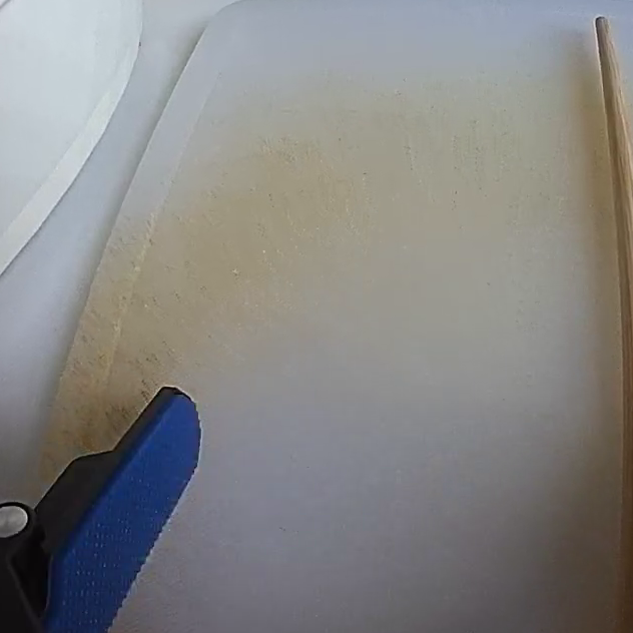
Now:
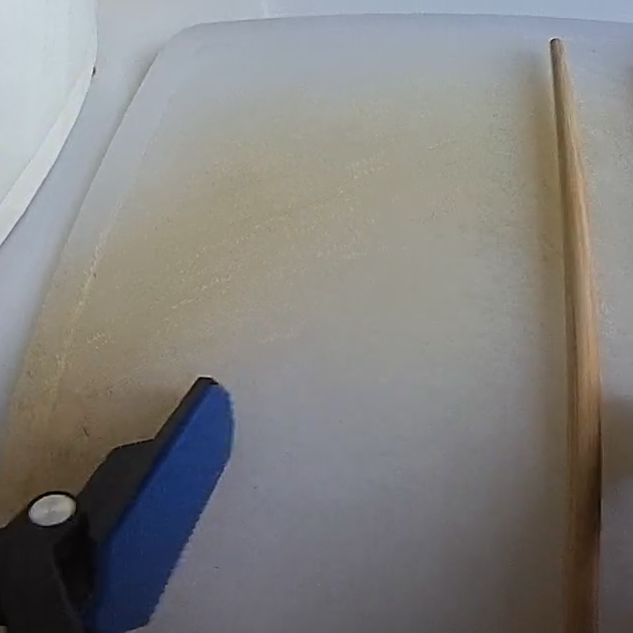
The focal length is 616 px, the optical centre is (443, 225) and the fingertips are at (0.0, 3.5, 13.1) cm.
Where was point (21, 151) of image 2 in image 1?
[69, 125]
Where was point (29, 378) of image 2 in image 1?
[84, 342]
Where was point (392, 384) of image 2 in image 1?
[448, 352]
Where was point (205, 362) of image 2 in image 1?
[262, 331]
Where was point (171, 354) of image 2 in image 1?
[230, 319]
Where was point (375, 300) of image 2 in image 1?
[429, 270]
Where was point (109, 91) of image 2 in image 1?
[156, 66]
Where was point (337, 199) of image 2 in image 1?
[390, 171]
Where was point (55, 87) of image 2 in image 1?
[103, 61]
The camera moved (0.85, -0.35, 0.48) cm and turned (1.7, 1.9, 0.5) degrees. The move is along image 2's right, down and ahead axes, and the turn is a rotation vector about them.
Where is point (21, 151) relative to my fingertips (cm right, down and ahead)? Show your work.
In image 1: (69, 125)
Lens distortion: too large to triangulate
Estimated depth ≈ 14.6 cm
Right of the camera ≈ -12.1 cm
Down from the camera ≈ -2.1 cm
Offset = (right, down, depth) - fingertips = (-12.1, -2.1, 14.6) - (0.0, 3.5, 13.1) = (-12.1, -5.6, 1.5) cm
If I closed now, would that point be between the fingertips? no
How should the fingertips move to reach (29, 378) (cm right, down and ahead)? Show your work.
In image 1: (84, 342)
Lens distortion: too large to triangulate
Estimated depth ≈ 12.3 cm
Right of the camera ≈ -10.2 cm
Down from the camera ≈ 3.8 cm
Offset = (right, down, depth) - fingertips = (-10.2, 3.8, 12.3) - (0.0, 3.5, 13.1) = (-10.2, 0.3, -0.8) cm
If I closed now, would that point be between the fingertips? no
